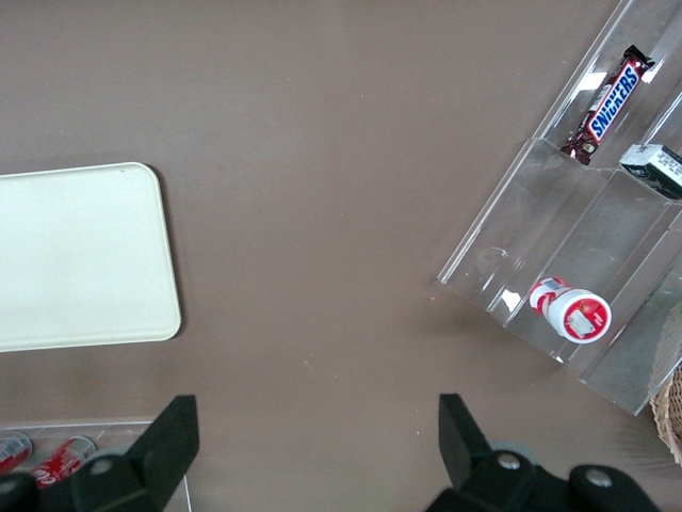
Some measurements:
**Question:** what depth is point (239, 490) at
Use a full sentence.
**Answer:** The distance from the camera to point (239, 490) is 67.6 cm.

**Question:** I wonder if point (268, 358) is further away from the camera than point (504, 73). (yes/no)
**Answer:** yes

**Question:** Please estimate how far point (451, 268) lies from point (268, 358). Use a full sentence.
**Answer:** Measured point to point, point (451, 268) and point (268, 358) are 30.0 cm apart.

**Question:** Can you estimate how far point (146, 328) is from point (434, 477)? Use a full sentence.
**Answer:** Measured in 3D, the distance from point (434, 477) to point (146, 328) is 49.3 cm.

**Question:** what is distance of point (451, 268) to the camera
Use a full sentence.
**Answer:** Point (451, 268) sits 58.9 cm from the camera.

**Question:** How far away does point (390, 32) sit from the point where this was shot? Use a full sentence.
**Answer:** In this image, the depth of point (390, 32) is roughly 54.5 cm.

